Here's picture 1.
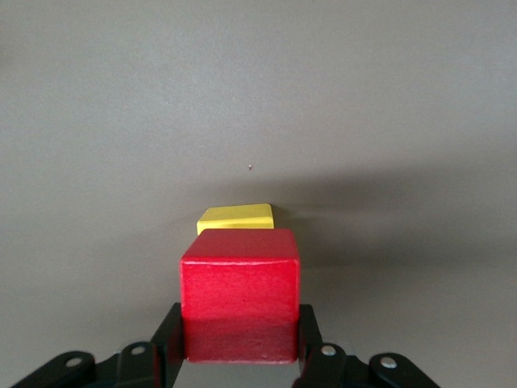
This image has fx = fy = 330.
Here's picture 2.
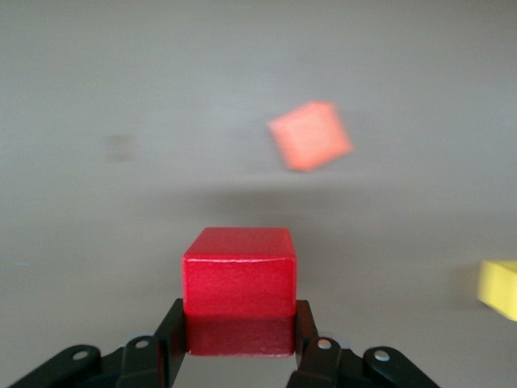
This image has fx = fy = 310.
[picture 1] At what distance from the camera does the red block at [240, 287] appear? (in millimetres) 133 millimetres.
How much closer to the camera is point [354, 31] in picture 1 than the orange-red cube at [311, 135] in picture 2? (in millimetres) 48 millimetres.
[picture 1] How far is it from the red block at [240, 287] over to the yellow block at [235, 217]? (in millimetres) 95 millimetres.
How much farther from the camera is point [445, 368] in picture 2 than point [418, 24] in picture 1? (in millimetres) 137 millimetres.
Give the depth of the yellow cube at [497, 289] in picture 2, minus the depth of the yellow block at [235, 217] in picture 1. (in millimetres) 118 millimetres.
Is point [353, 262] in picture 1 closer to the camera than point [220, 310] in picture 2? No.
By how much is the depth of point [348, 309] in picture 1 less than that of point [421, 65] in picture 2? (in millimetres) 47 millimetres.
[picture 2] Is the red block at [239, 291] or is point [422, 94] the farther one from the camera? Point [422, 94].
